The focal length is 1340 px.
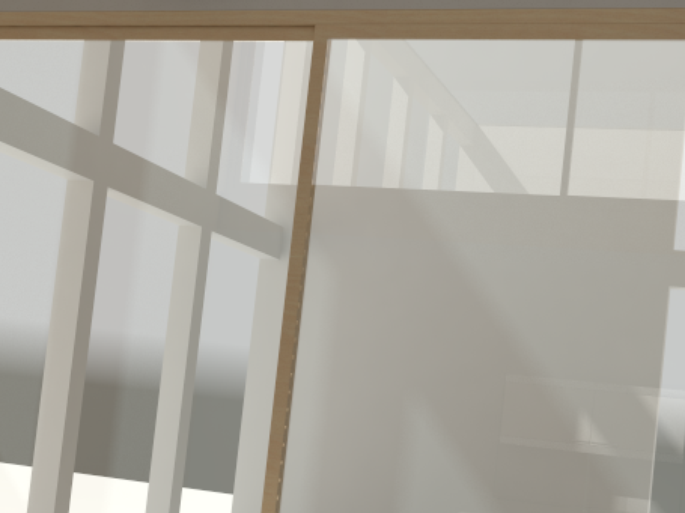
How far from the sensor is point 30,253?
4844 mm

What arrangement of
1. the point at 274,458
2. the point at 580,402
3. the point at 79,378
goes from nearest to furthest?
the point at 580,402
the point at 274,458
the point at 79,378

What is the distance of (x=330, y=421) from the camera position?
4384 mm

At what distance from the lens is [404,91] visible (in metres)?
4.48

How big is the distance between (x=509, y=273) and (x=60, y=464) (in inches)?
67.9

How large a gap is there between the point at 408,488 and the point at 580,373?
0.65m

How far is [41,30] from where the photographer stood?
4.96 m

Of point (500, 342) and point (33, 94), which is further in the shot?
point (33, 94)

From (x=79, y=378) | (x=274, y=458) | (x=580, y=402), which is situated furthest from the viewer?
(x=79, y=378)

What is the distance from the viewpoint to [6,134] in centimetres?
495

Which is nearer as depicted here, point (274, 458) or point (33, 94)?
point (274, 458)

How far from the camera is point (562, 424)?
4.16 m

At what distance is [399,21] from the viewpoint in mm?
4515

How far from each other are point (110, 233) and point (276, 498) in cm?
113

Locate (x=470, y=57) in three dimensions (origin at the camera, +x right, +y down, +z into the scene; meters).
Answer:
(0.41, -0.64, 4.43)

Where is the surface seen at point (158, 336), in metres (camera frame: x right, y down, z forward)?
(-0.64, 0.28, 4.64)

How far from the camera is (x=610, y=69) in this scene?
14.1ft

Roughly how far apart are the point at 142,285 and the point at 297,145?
74 centimetres

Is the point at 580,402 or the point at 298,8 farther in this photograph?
the point at 298,8

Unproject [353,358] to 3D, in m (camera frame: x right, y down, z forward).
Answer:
(0.03, 0.34, 4.39)

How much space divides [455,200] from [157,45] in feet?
4.13

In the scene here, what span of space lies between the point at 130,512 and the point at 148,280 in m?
0.81

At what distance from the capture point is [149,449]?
15.0 feet
